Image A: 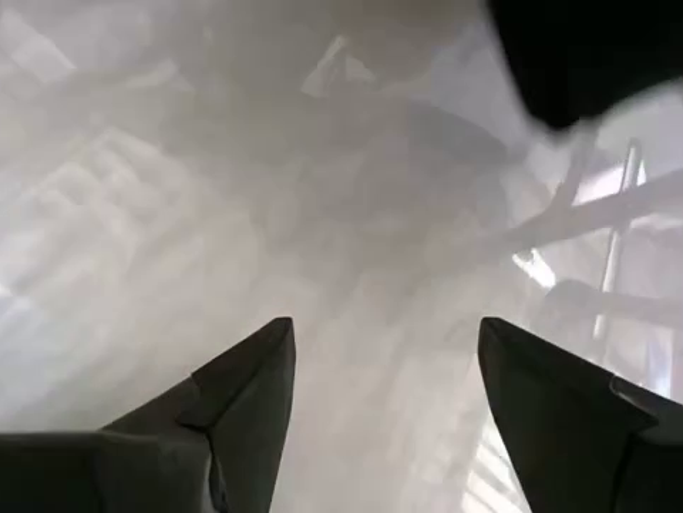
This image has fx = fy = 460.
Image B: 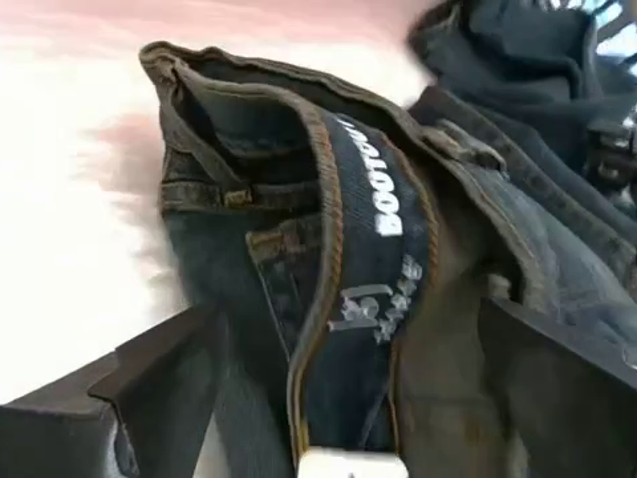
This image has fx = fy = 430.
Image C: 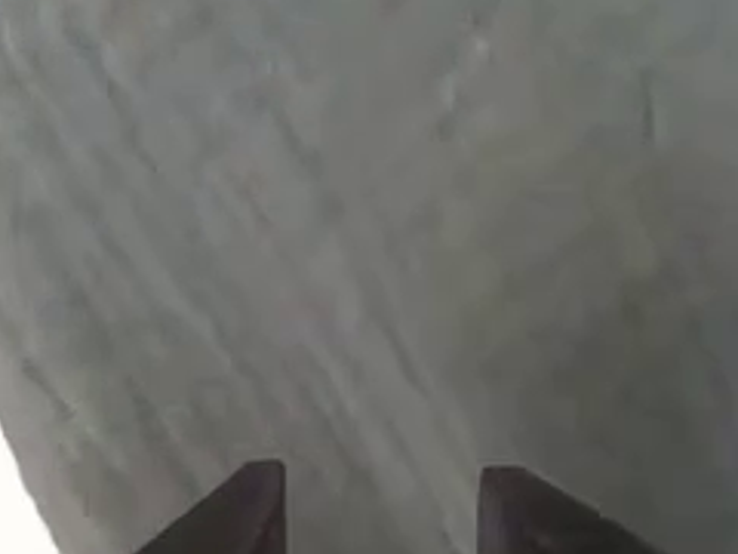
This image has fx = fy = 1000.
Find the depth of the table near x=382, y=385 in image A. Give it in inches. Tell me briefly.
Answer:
Roughly 7.1 inches.
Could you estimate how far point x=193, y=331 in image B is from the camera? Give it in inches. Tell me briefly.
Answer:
I'd say 3.3 inches.
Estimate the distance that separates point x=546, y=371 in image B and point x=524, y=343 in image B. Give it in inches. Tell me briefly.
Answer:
0.3 inches or so.
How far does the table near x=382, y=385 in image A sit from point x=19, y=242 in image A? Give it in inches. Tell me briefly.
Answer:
~5.1 inches
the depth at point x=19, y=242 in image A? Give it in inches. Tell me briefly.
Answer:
Roughly 5.0 inches from the viewpoint.
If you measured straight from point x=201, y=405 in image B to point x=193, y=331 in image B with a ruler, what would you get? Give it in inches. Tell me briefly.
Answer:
Looks like 0.7 inches.
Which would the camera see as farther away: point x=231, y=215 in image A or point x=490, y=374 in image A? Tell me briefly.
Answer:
That's point x=231, y=215 in image A.
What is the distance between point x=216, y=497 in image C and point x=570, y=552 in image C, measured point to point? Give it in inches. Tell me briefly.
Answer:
It's about 1.3 inches.
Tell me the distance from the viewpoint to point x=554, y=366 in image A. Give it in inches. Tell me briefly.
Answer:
It's roughly 3.0 inches from the lens.
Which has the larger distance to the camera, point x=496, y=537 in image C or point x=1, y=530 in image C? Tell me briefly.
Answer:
Point x=1, y=530 in image C.
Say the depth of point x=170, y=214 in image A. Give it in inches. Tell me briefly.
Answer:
Maybe 6.0 inches.
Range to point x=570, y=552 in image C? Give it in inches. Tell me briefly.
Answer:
3.2 inches.
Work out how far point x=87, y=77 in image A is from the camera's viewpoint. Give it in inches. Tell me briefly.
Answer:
It's roughly 5.8 inches from the lens.
